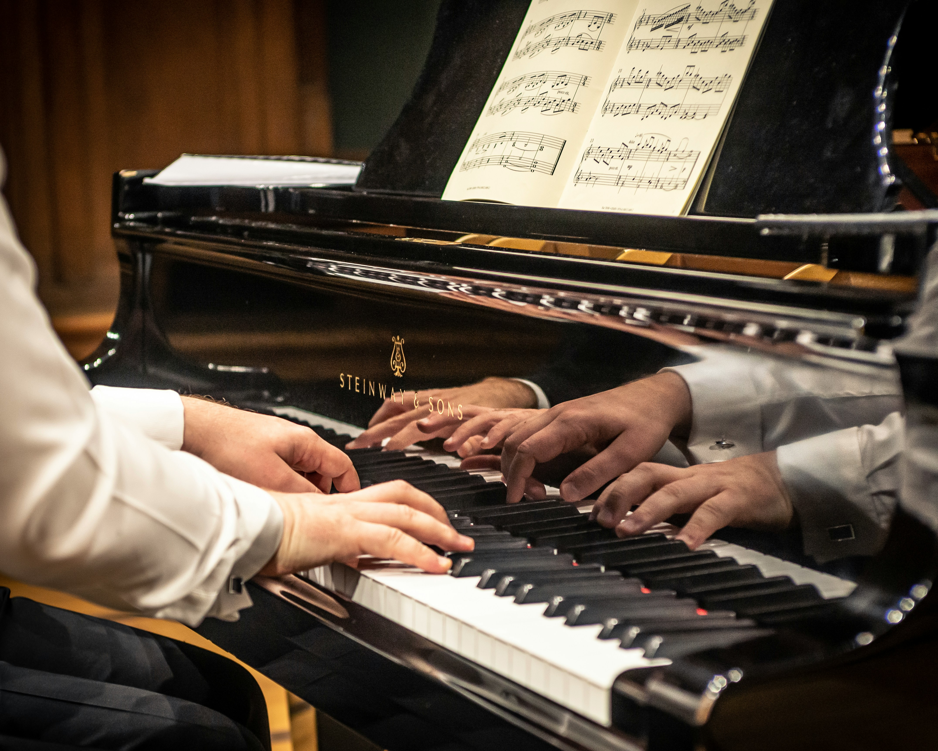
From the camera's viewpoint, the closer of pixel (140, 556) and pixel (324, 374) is pixel (140, 556).
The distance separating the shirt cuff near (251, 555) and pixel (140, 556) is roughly 10 cm.
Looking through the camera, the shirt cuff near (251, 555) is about 111 cm away.
